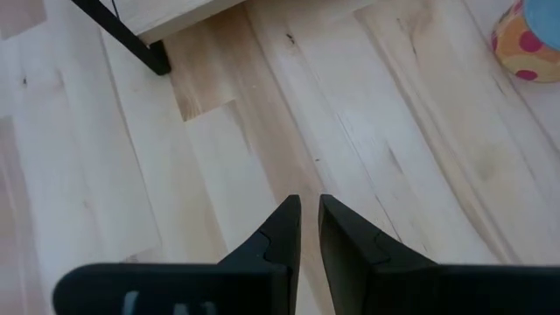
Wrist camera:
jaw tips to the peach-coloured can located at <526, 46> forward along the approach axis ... 3.7 in
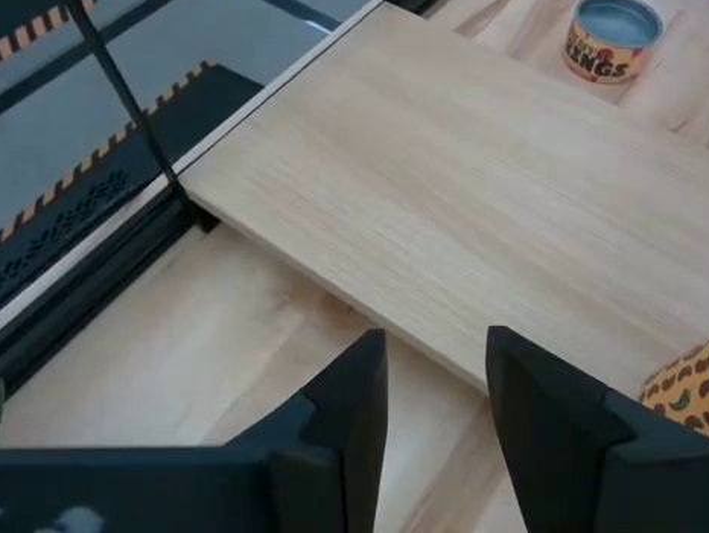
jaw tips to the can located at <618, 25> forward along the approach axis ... 12.4 in
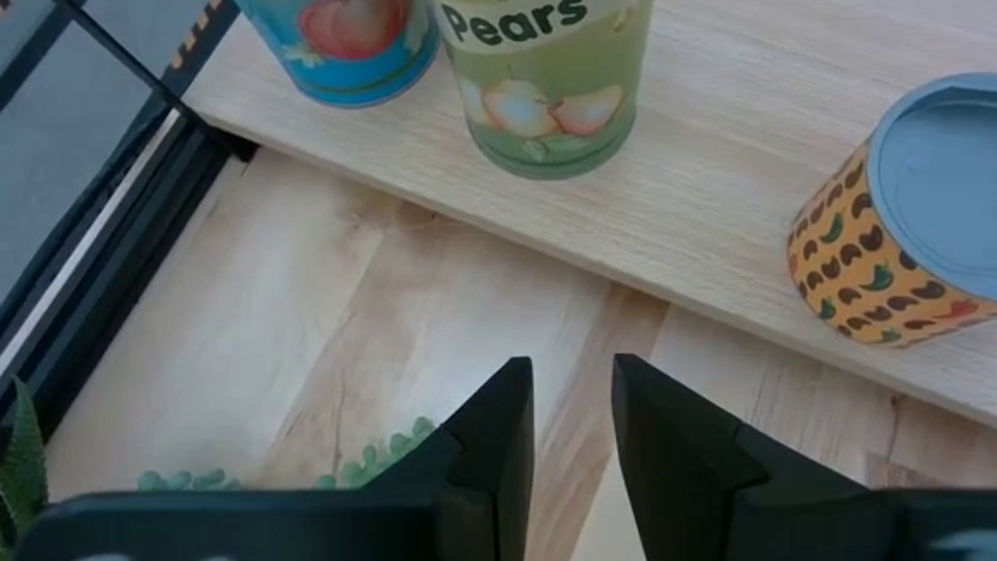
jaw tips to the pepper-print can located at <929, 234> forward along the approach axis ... 1.7 in
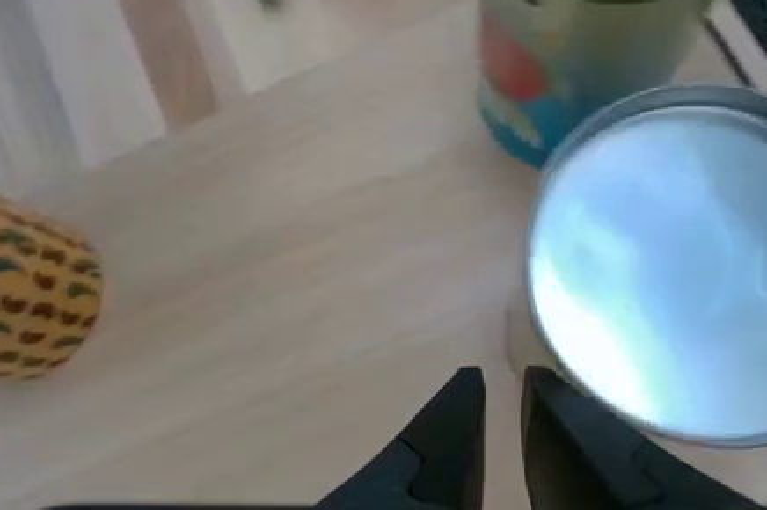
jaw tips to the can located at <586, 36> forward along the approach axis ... 2.2 in
